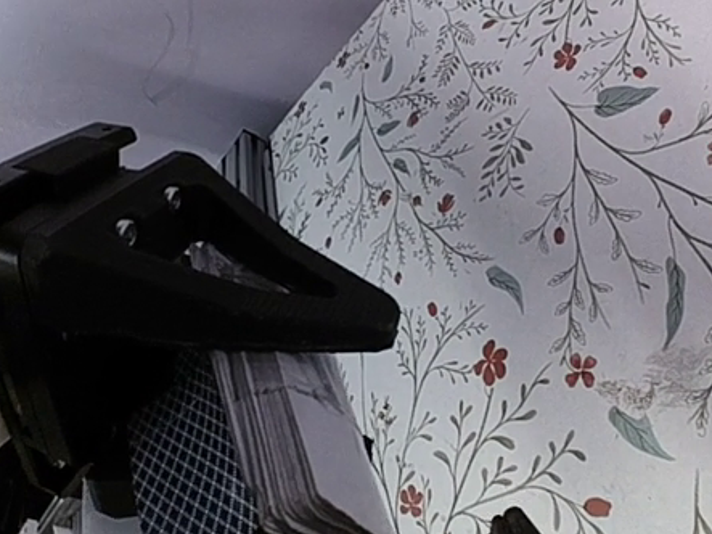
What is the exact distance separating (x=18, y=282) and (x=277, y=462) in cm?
6.6

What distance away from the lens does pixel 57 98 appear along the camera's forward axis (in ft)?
1.707

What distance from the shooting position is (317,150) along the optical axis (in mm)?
441

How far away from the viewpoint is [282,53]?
54.1 centimetres

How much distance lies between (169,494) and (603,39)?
27.0cm

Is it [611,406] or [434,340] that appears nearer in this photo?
[611,406]

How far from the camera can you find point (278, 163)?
0.492 m

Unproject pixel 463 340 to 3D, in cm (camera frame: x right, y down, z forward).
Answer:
(5.1, 3.5, 25.5)

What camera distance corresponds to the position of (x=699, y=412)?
15.7 cm

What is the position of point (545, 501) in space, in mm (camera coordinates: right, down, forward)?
(73, 92, 192)

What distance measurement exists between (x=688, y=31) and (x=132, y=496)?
281mm

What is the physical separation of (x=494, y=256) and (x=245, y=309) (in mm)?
173

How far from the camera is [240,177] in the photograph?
55.5 centimetres

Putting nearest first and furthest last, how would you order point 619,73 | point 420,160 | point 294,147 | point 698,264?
point 698,264, point 619,73, point 420,160, point 294,147

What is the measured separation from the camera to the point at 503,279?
0.248 meters

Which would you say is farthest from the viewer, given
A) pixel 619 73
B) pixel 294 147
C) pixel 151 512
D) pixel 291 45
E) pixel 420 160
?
pixel 291 45

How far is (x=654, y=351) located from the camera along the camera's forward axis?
0.586 feet

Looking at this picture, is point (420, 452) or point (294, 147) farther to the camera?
point (294, 147)

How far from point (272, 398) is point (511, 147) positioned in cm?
21.4

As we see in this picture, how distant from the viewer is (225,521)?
93 millimetres

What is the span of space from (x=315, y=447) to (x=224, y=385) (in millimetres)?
25

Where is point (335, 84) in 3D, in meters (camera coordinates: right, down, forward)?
(-0.019, -0.159, 0.462)

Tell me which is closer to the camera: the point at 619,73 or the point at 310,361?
the point at 310,361
